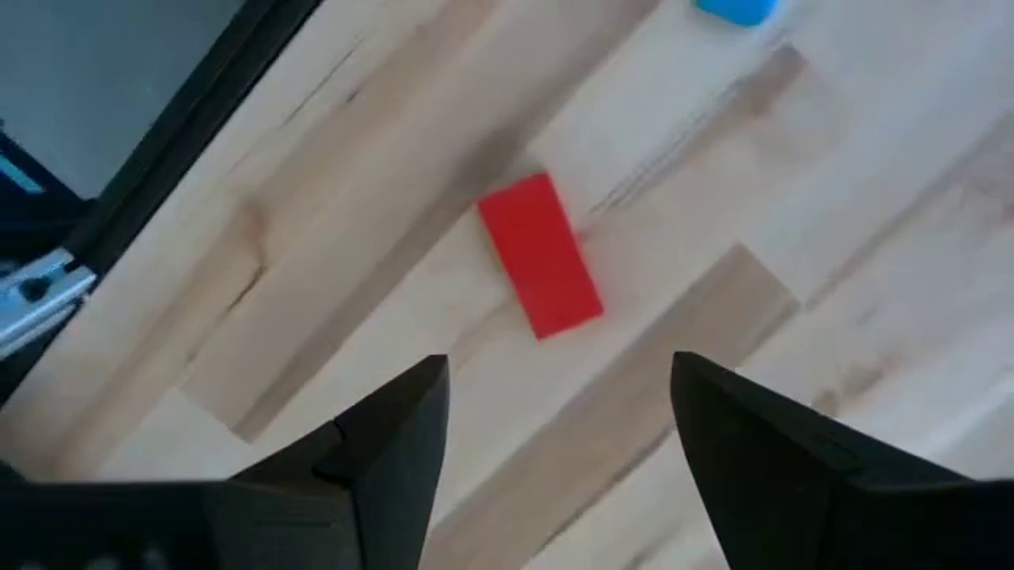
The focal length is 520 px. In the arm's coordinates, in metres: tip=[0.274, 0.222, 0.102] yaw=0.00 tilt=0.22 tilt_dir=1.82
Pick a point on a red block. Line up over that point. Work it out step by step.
Red block: pixel (539, 255)
Spot straight below the gripper: (557, 297)
Error right in the picture ≈ -0.007 m
Error up in the picture ≈ 0.017 m
Picture right, in the arm's axes = (cos(yaw), sin(yaw)) = (cos(0.00), sin(0.00)) = (1.000, 0.000)
Picture up, in the arm's axes = (-sin(yaw), cos(yaw)) = (0.000, 1.000)
Move = error right × picture right + error up × picture up = -0.007 × (1.000, 0.000) + 0.017 × (0.000, 1.000) = (-0.007, 0.017) m
Goal = tip + move = (0.274, 0.222) + (-0.007, 0.017) = (0.267, 0.239) m
Length of the move = √((-0.007)² + 0.017²) = 0.018 m
Already lined up (within 0.02 m)? 0.018 < 0.02, so yes
